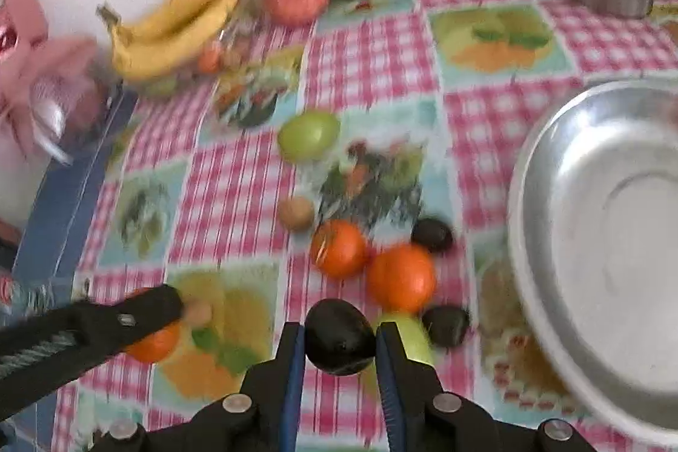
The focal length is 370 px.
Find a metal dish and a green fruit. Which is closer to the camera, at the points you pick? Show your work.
Metal dish: at (655, 239), depth ≈ 17.3 cm
Green fruit: at (308, 134), depth ≈ 27.1 cm
Depths: 17.3 < 27.1
Answer: metal dish
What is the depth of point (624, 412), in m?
0.124
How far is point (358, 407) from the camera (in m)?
0.207
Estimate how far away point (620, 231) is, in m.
0.186
